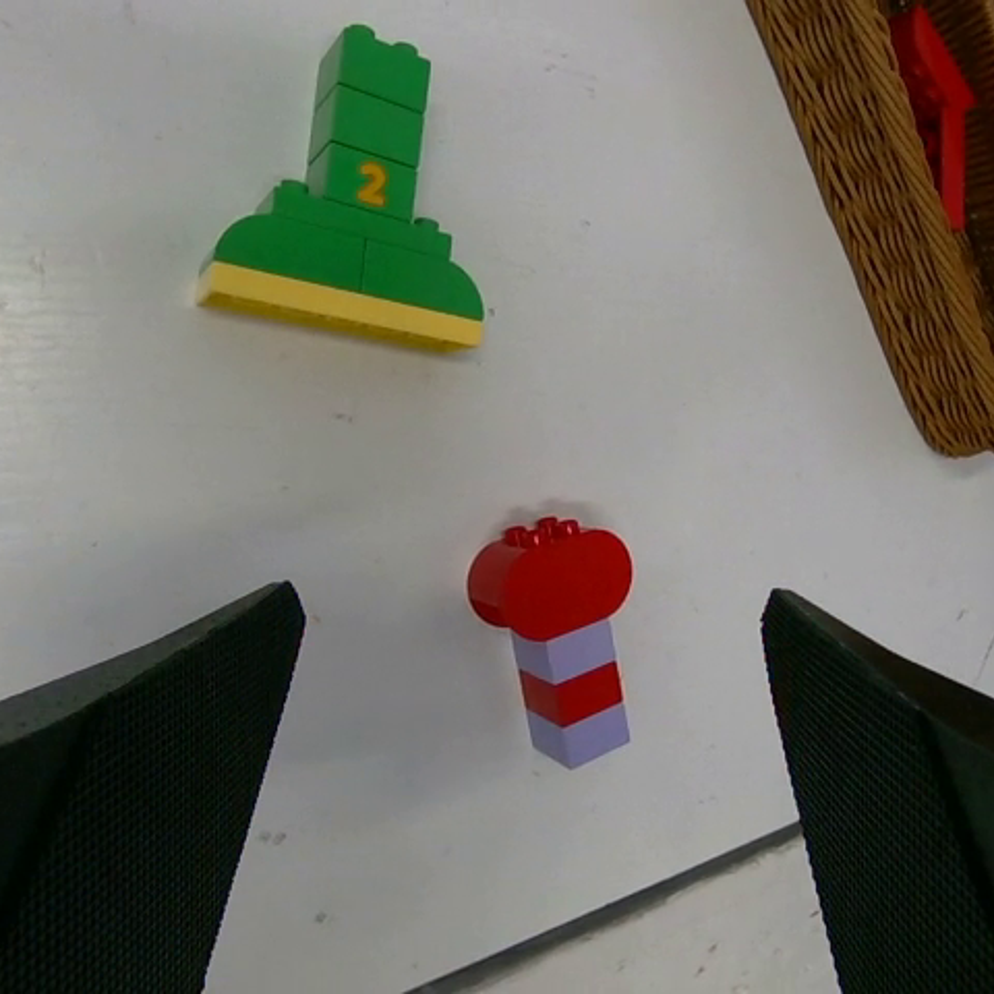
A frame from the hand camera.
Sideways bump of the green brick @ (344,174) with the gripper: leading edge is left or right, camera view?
left

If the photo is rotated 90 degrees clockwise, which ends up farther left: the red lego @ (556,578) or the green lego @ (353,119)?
the red lego

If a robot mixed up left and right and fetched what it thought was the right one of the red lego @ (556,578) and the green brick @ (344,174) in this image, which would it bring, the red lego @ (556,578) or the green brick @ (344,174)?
the green brick

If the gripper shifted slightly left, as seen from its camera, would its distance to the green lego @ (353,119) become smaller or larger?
smaller

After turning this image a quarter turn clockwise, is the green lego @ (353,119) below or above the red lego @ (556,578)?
above

